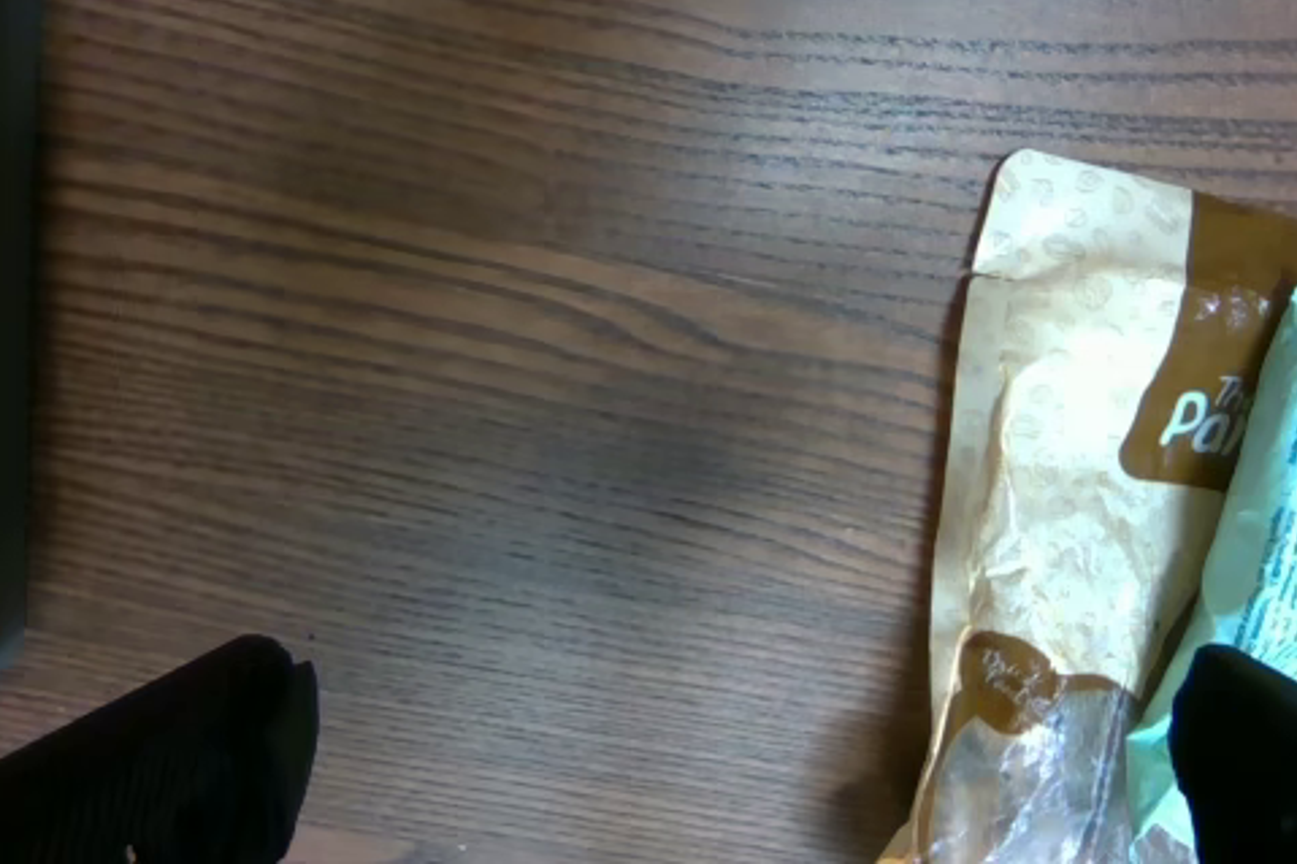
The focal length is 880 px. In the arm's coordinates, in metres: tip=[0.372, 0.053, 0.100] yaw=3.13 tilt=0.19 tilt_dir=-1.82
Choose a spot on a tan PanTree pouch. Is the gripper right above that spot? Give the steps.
Tan PanTree pouch: pixel (1135, 272)
Spot straight below the gripper: (694, 401)
Error right in the image ≈ 0.094 m
Error up in the image ≈ 0.031 m
Image right, in the arm's axes = (cos(yaw), sin(yaw)) = (cos(3.13), sin(3.13)) = (-1.000, 0.012)
Image up, in the arm's axes = (-sin(yaw), cos(yaw)) = (-0.012, -1.000)
Move = error right × image right + error up × image up = 0.094 × (-1.000, 0.012) + 0.031 × (-0.012, -1.000) = (-0.094, -0.030) m
Target = tip + move = (0.372, 0.053) + (-0.094, -0.030) = (0.278, 0.023) m
Distance to move = √((-0.094)² + (-0.030)²) = 0.099 m
Lined up (within 0.02 m)? 0.099 ≥ 0.02, so no
